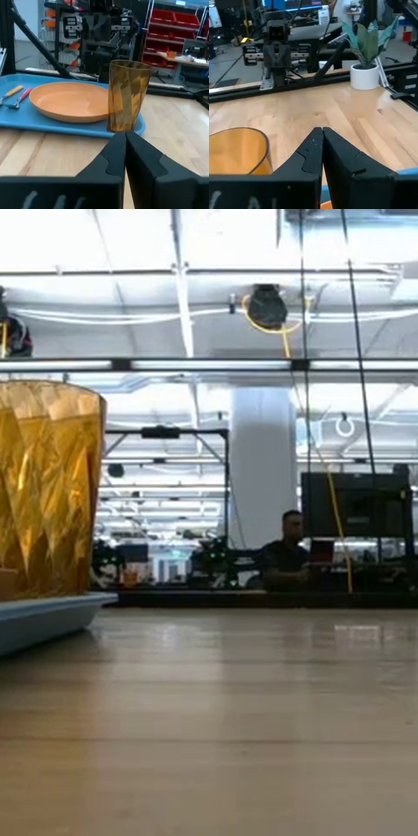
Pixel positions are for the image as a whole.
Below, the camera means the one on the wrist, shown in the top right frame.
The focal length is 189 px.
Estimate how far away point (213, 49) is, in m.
4.954
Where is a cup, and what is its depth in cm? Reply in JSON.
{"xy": [223, 154], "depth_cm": 22.3}
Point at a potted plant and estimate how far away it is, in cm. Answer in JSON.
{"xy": [365, 69], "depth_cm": 66.1}
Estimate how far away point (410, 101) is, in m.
0.566
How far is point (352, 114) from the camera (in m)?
0.527
